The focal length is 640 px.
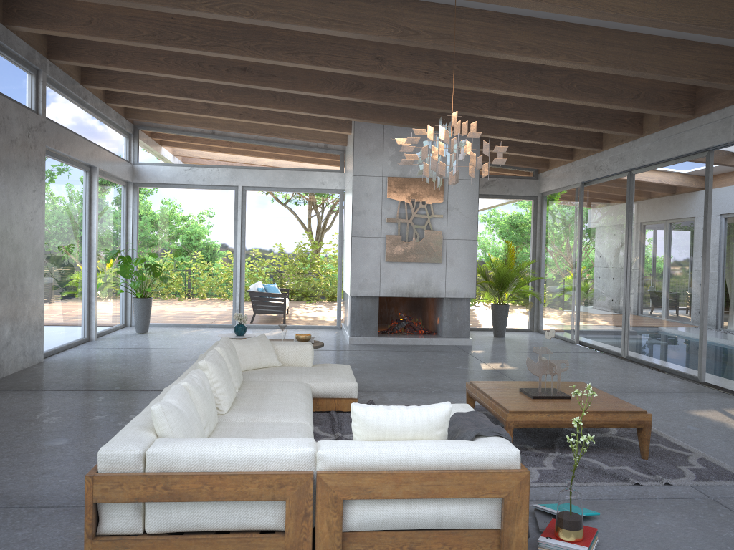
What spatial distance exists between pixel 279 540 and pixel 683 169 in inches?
283

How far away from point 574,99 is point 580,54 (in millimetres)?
1271

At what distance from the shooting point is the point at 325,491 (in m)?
2.82

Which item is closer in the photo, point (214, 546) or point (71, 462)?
point (214, 546)

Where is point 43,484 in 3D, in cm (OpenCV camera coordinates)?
(-190, 123, 374)

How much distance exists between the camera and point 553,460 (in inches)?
173

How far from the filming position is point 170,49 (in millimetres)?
6950

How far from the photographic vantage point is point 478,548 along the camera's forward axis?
2933mm

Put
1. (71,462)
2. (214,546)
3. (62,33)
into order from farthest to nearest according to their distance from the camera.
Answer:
(62,33) → (71,462) → (214,546)

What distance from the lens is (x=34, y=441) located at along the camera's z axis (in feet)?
15.0

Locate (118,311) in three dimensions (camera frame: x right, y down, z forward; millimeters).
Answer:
(-4489, 667, 11488)

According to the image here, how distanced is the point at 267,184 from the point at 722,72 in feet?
25.8

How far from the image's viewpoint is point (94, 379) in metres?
6.87

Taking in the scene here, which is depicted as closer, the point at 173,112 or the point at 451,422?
the point at 451,422

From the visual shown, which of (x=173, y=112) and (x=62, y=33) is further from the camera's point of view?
(x=173, y=112)

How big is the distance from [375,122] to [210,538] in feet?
25.1

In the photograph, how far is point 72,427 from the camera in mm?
4952

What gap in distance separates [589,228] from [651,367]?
2.92m

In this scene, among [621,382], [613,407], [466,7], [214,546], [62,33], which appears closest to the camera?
[214,546]

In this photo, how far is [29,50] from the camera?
7316mm

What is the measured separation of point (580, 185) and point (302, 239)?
512cm

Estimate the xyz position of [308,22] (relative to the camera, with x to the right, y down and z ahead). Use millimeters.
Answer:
(-537, -2325, 5848)

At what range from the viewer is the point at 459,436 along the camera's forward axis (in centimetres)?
316
